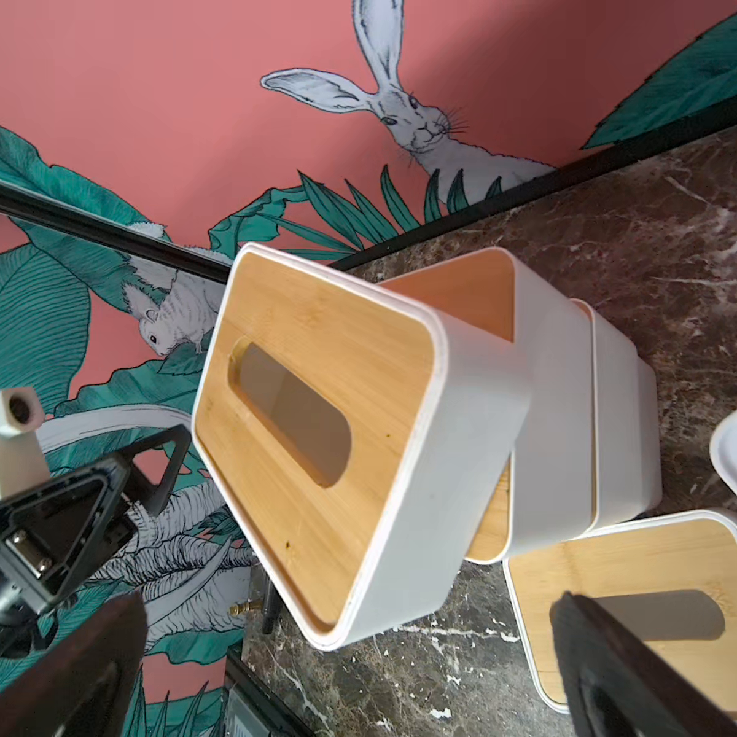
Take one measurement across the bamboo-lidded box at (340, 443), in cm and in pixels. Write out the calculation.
Physical size: about 11.8 cm
Edge pixels: (283, 597), (396, 294)
Size in pixels = sqrt((396 - 283)^2 + (597 - 294)^2) = 323 px
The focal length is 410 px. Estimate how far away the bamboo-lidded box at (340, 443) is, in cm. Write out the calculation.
Distance from the camera = focal length * physical size / size in pixels = 410 * 11.8 / 323 = 15.0 cm
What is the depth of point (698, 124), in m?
0.380
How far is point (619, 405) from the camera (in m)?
0.263
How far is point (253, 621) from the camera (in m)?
0.799
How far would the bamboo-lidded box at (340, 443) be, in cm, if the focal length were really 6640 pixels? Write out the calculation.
Distance from the camera = focal length * physical size / size in pixels = 6640 * 11.8 / 323 = 242.6 cm
